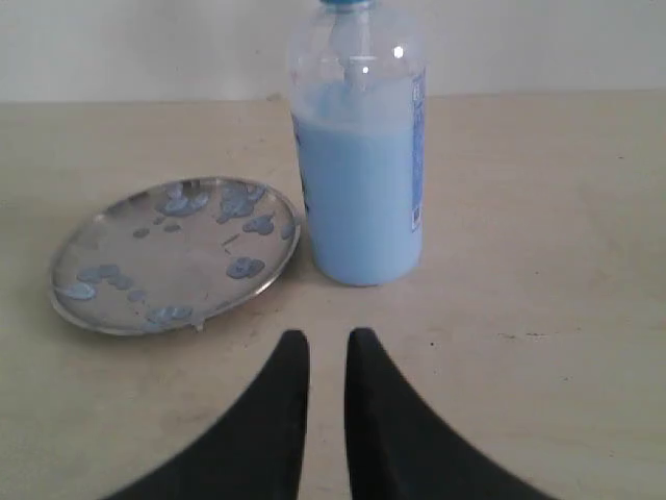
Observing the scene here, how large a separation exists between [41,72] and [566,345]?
749 millimetres

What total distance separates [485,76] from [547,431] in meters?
0.46

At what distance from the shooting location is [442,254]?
0.40 m

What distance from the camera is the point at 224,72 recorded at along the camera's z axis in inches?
26.91

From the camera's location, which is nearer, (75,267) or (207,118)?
(75,267)

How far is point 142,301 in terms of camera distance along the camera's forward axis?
1.275 feet

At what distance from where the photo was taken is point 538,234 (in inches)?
16.27

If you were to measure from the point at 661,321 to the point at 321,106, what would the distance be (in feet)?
0.84

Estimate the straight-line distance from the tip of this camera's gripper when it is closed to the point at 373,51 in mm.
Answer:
199

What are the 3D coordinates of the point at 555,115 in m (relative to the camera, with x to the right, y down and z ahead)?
(0.251, -0.127, 0.579)

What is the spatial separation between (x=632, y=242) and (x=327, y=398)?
26.4cm

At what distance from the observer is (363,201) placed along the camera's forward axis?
33.4cm

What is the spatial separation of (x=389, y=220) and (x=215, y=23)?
42.9cm

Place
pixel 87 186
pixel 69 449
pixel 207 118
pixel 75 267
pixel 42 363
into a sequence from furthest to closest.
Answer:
1. pixel 207 118
2. pixel 87 186
3. pixel 75 267
4. pixel 42 363
5. pixel 69 449

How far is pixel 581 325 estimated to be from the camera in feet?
1.10

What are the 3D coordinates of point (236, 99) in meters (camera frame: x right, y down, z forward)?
(-0.130, -0.176, 0.706)

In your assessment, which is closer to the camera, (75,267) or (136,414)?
(136,414)

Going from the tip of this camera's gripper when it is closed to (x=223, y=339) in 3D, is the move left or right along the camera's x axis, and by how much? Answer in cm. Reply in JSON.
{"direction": "left", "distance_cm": 7.4}

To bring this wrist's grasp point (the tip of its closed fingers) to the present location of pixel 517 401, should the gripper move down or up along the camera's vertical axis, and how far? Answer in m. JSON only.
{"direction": "down", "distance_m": 0.067}

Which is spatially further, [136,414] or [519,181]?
[519,181]

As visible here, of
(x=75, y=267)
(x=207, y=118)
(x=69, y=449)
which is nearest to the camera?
(x=69, y=449)

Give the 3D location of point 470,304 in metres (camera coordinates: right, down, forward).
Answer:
(0.097, 0.053, 0.358)

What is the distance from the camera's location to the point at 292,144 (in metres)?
0.59

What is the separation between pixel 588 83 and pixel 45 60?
0.71 metres

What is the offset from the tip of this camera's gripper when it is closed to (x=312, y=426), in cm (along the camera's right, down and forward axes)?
(-1.0, 8.1, 17.3)

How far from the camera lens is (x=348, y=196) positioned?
333mm

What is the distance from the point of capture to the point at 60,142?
650mm
